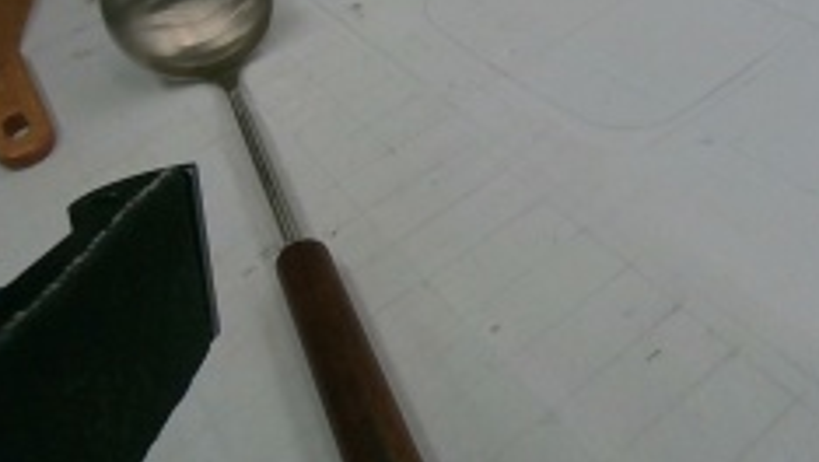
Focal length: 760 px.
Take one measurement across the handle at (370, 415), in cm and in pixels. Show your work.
True size ≈ 1.5 cm
Opposite edges: (335, 432), (392, 406)
Size in the image = √((392 - 335)² + (432 - 406)²) = 63 px
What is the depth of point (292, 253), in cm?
22.7
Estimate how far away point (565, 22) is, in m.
0.32
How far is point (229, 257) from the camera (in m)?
0.25
